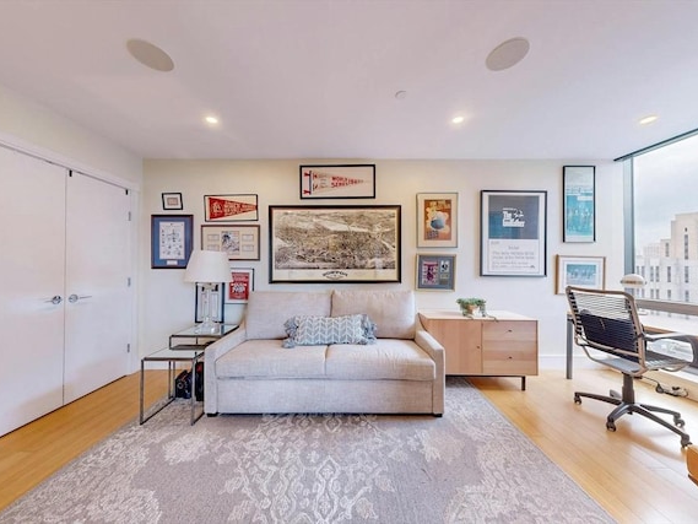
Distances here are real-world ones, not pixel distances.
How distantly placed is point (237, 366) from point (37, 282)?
5.54 ft

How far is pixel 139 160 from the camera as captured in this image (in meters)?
3.04

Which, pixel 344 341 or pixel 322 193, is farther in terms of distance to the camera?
pixel 322 193

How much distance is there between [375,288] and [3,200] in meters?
3.12

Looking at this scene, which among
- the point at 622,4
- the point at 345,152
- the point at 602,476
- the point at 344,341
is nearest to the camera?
the point at 622,4

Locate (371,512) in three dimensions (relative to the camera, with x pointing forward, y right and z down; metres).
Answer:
(1.28, 0.11, 1.20)

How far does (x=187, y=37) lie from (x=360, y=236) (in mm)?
2131

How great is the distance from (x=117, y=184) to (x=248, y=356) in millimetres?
2316

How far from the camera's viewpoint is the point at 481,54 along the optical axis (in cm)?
157

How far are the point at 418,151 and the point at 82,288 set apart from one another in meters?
3.55

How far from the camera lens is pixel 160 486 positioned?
143cm

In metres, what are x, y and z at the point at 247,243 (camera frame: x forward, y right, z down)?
(3.09, -1.18, -0.22)

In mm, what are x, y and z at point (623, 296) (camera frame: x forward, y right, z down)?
(1894, 1936, 241)

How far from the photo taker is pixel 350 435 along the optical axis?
6.13 ft

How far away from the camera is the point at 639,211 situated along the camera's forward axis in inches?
118

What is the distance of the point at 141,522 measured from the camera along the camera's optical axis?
4.07 feet

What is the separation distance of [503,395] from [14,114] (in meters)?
4.54

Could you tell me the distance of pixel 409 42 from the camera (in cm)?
149

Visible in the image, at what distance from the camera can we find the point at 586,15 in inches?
52.9

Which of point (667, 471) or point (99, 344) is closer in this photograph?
point (667, 471)

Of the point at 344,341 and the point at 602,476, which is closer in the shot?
the point at 602,476

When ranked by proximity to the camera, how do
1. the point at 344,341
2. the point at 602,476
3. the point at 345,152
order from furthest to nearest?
the point at 345,152
the point at 344,341
the point at 602,476

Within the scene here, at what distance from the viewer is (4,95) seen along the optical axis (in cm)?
186
